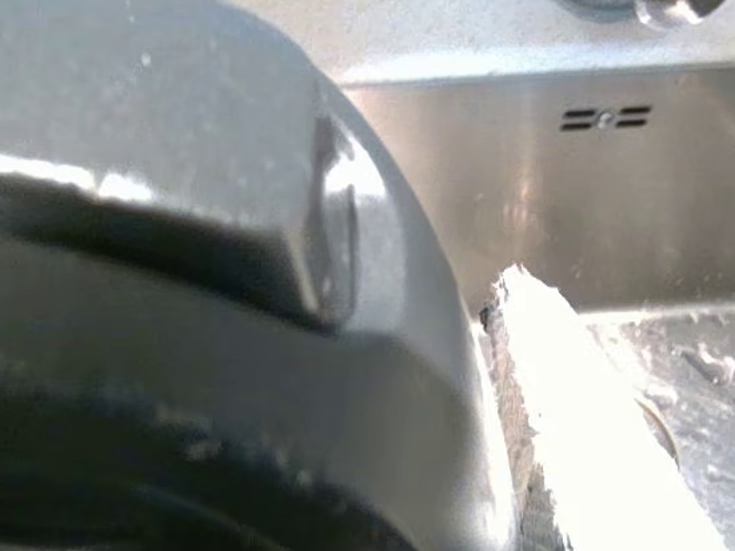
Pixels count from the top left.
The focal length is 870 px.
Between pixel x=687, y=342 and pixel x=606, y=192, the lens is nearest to pixel x=606, y=192.
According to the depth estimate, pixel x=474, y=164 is 49.9 centimeters from the camera.
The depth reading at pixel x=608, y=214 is 54.4 centimeters.
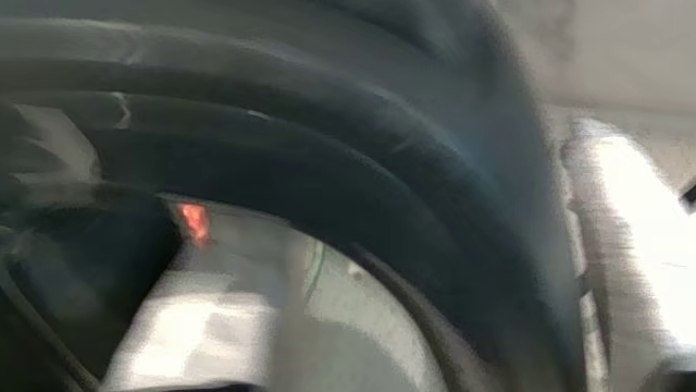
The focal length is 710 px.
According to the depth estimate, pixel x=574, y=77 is 28.7 centimeters from the camera.
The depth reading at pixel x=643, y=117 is 29.3 centimeters.
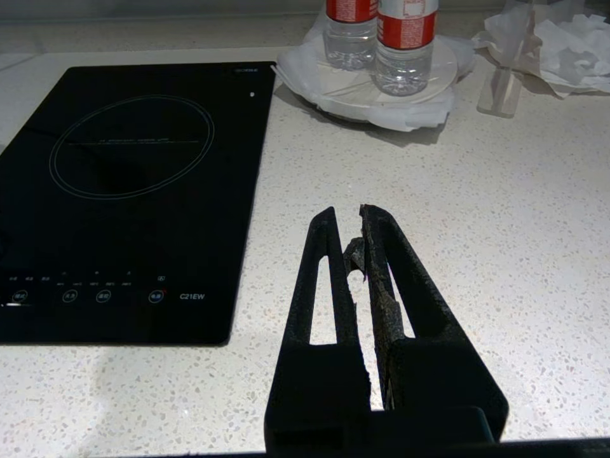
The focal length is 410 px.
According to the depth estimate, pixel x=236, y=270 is 36.0 centimeters from the camera.
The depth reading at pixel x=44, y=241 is 39.6 centimeters.
